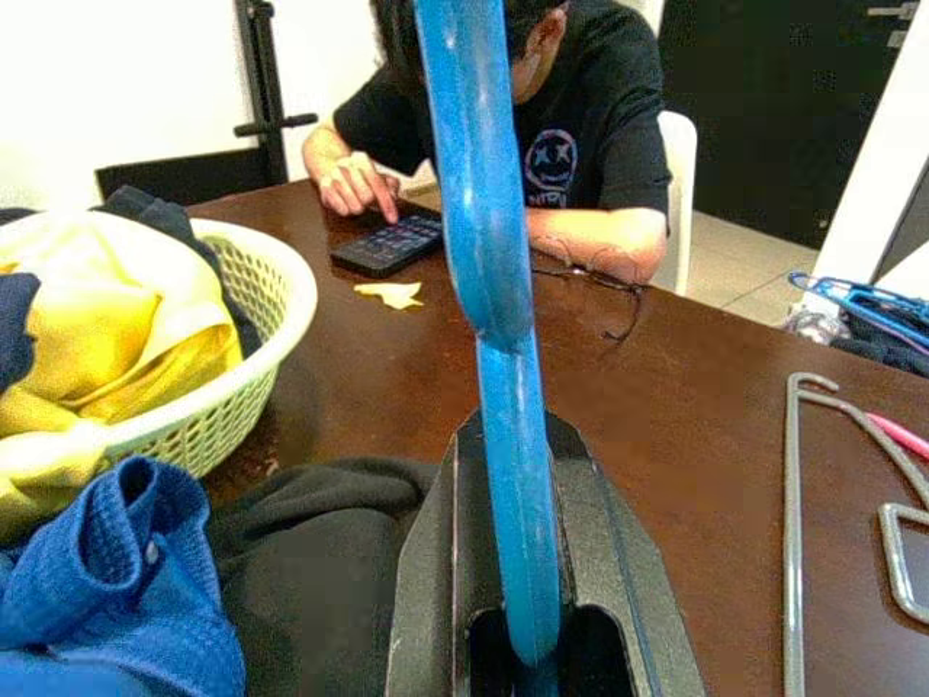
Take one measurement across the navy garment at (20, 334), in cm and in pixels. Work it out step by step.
Actual size ≈ 4.8 cm
Endpoints: (20, 273), (20, 379)
Apparent size = 379 - 273 = 106 px
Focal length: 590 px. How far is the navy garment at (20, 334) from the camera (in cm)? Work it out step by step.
Distance = focal length · actual size / apparent size = 590 · 4.8 / 106 = 26.7 cm
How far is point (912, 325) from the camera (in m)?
0.686
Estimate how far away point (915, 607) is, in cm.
29.4
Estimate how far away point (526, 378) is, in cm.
6.2
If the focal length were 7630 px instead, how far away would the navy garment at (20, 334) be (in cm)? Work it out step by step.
Distance = focal length · actual size / apparent size = 7630 · 4.8 / 106 = 345.5 cm
